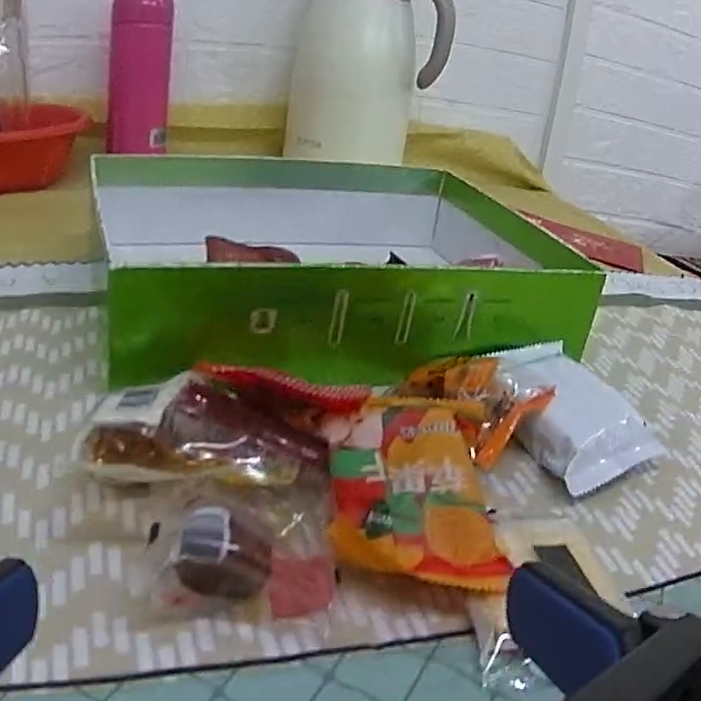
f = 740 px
Report the point-to-point distance between the pink flask seen at <141, 13> and the cream thermos jug seen at <348, 110>.
[A] 12.0cm [B] 44.7cm [C] 86.4cm [D] 23.2cm
=> D
Report the point-to-point distance between the green box seen at <343, 315> and the orange chip bag seen at <403, 479>.
[A] 11.0cm [B] 5.3cm [C] 7.7cm
=> A
Before I do anything, I need to know how wide the orange chip bag seen at <403, 479> is.
[A] 5.8cm [B] 3.4cm
=> A
